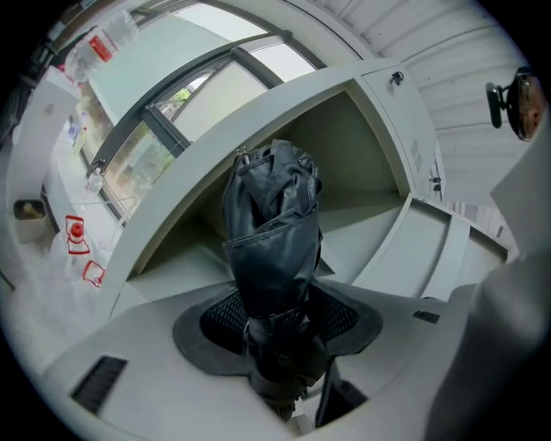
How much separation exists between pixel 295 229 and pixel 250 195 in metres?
0.030

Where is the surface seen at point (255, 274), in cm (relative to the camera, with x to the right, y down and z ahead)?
(-1.1, 3.0, 6.6)

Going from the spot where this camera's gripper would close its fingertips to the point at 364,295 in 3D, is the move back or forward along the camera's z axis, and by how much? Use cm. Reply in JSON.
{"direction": "back", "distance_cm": 5.6}

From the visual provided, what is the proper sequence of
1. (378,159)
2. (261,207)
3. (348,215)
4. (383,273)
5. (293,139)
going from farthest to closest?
1. (293,139)
2. (348,215)
3. (378,159)
4. (383,273)
5. (261,207)

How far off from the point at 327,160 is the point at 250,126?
358 millimetres

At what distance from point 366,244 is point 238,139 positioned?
0.283 metres

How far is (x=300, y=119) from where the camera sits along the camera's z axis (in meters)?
0.330

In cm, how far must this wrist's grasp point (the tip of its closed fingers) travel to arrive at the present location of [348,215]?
30.4

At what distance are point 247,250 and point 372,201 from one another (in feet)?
1.176

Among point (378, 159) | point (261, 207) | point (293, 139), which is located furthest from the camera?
point (293, 139)

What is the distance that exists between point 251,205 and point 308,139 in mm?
417

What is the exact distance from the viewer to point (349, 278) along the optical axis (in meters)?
0.208

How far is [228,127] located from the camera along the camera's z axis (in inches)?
3.89

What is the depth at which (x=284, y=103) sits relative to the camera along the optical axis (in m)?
0.108

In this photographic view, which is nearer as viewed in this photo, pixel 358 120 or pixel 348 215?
pixel 358 120

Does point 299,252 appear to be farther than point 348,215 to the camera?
No

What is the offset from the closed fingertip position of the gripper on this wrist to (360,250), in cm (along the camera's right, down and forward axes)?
(16.5, 1.2, 12.5)

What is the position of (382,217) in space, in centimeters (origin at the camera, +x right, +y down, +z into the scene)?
(23.5, -0.2, 24.0)

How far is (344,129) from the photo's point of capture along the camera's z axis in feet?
0.811

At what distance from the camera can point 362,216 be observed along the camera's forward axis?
291 mm

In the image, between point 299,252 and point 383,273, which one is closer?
point 299,252

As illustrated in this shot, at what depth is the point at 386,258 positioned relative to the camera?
183 mm

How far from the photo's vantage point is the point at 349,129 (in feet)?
0.778

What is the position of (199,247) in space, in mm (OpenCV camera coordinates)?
(-208, 80, 319)

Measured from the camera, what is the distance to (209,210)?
475mm

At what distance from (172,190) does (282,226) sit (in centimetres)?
10.3

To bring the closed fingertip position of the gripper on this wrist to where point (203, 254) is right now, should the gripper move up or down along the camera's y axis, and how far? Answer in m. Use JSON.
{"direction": "down", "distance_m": 0.042}
